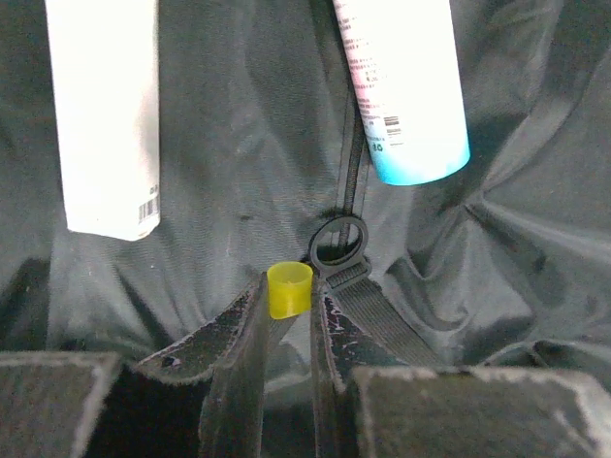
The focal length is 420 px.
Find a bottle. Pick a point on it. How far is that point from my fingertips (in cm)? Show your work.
Where the fingertips would meet: pixel (292, 284), depth ≈ 14.9 cm
Bottle: pixel (397, 33), depth ≈ 16.1 cm
Ahead = object depth - fingertip depth = 16.1 - 14.9 = 1.2 cm
Right of the fingertips ≈ 4.0 cm
Down from the fingertips ≈ -9.6 cm
Total distance = √(ahead² + right² + down²) = √(1.2² + 4.0² + (-9.6)²) = 10.5 cm
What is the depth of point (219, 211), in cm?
20.8
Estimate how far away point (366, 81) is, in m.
0.172
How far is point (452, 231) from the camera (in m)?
0.225
